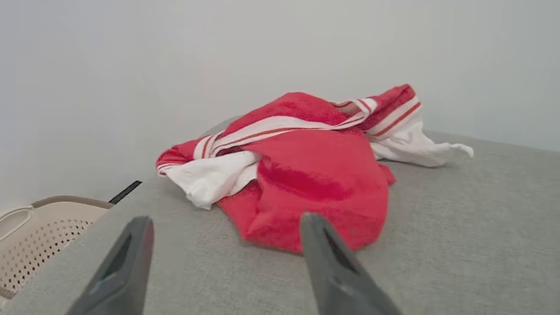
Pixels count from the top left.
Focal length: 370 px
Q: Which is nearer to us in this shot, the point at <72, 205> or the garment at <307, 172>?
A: The garment at <307, 172> sits closer.
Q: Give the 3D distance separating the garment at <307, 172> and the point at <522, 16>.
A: It's about 17.0 inches.
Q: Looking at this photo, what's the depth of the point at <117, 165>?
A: The depth is 37.1 inches.
